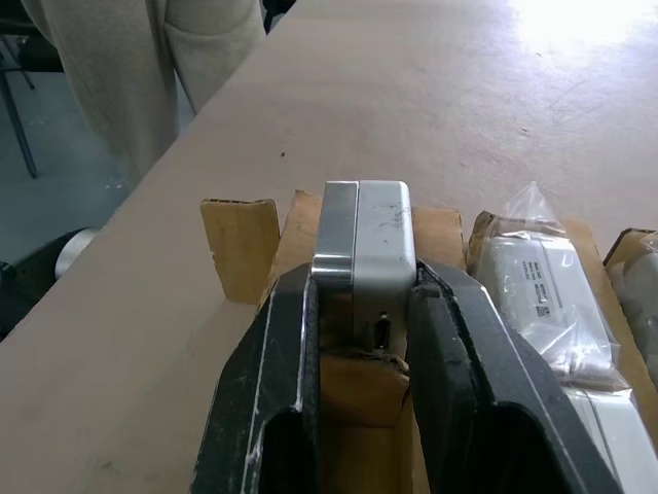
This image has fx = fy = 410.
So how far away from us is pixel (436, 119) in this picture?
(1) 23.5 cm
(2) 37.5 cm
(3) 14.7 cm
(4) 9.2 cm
(1) 23.5 cm
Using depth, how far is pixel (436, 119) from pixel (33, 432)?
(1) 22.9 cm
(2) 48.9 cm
(1) 22.9 cm
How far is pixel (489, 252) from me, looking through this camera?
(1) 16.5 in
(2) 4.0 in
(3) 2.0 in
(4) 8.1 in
(2) 4.0 in
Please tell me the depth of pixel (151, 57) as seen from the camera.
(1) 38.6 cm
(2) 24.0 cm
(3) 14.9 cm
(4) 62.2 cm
(4) 62.2 cm
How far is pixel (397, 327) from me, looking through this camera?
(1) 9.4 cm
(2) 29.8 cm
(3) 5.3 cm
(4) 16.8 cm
(1) 9.4 cm
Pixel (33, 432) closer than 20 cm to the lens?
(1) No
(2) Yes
(2) Yes
